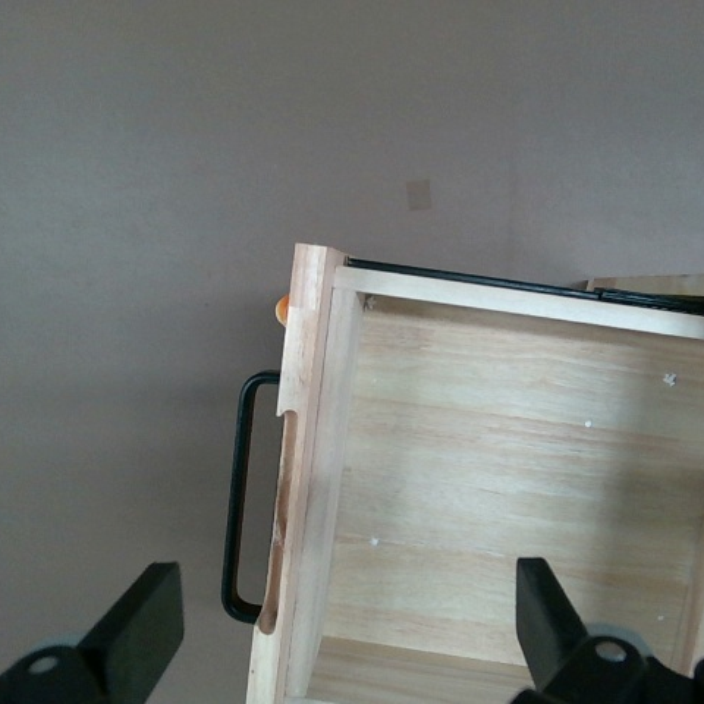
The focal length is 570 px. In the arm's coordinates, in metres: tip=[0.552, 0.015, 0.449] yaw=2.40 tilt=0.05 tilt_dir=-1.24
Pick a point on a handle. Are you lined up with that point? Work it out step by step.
Handle: pixel (235, 499)
Going straight down, the gripper lands at: (384, 388)
Gap right in the picture ≈ -0.093 m
Gap up in the picture ≈ -0.062 m
Picture right, in the arm's axes = (cos(yaw), sin(yaw)) = (cos(2.40), sin(2.40)) = (-0.737, 0.675)
Picture up, in the arm's axes = (-sin(yaw), cos(yaw)) = (-0.675, -0.737)
Move = gap right × picture right + gap up × picture up = -0.093 × (-0.737, 0.675) + (-0.062) × (-0.675, -0.737) = (0.110, -0.017) m
New position = tip + move = (0.552, 0.015) + (0.110, -0.017) = (0.662, -0.002) m
Length of the move = √(0.110² + (-0.017)²) = 0.111 m
Lined up (within 0.02 m)? 0.111 ≥ 0.02, so no
